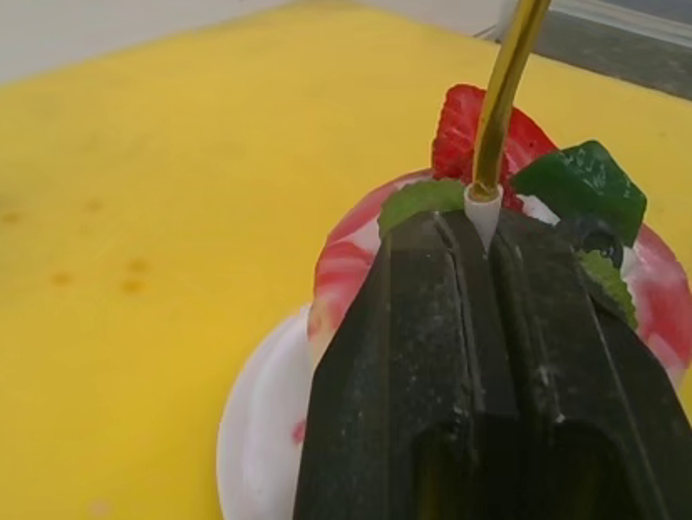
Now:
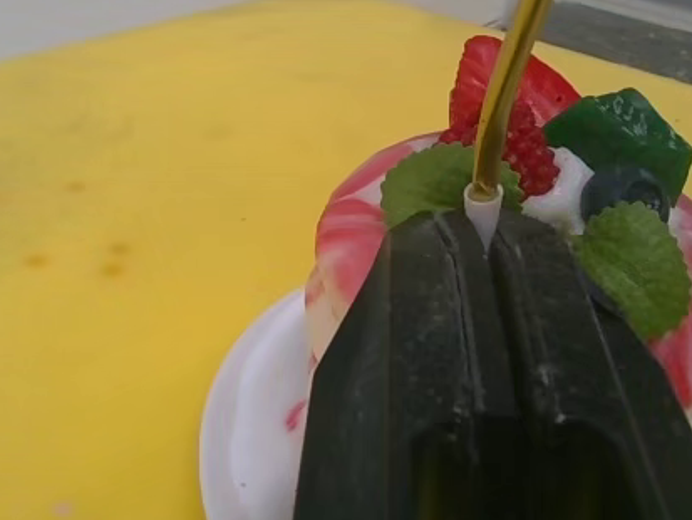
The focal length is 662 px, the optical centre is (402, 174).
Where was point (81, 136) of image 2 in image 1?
[96, 156]
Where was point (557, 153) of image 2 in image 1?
[526, 201]
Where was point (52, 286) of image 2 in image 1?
[77, 303]
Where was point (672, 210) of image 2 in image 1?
[629, 250]
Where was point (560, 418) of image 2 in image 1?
on the gripper
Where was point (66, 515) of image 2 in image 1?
[100, 516]
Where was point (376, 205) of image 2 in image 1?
[366, 249]
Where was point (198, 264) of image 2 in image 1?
[210, 281]
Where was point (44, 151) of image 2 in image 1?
[62, 172]
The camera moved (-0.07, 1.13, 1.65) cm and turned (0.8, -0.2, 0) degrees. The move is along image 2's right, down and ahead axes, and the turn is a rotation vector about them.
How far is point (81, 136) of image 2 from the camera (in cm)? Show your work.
In image 1: (96, 156)
Lens distortion: small
Corrected for the turn = (96, 156) rotated by (-0.8, 0.2, 0) degrees = (99, 165)
Disparity in y = 165 − 136 = 29 px
Pixels from centre = 165 − 174 = -9 px
Depth = (focal length × move down − pixels from centre × move ahead) / disparity = (662 × 1.13 − (-9) × 1.65) / 29 = (748.06 − (-14.85)) / 29 = 762.91 / 29 = 26.3 cm
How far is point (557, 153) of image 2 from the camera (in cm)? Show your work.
In image 1: (526, 201)
Lens distortion: small
Corrected for the turn = (526, 201) rotated by (-0.8, 0.2, 0) degrees = (528, 210)
Disparity in y = 210 − 153 = 57 px
Pixels from centre = 210 − 174 = 36 px
Depth = (focal length × move down − pixels from centre × move ahead) / disparity = (662 × 1.13 − 36 × 1.65) / 57 = (748.06 − 59.4) / 57 = 688.66 / 57 = 12.1 cm
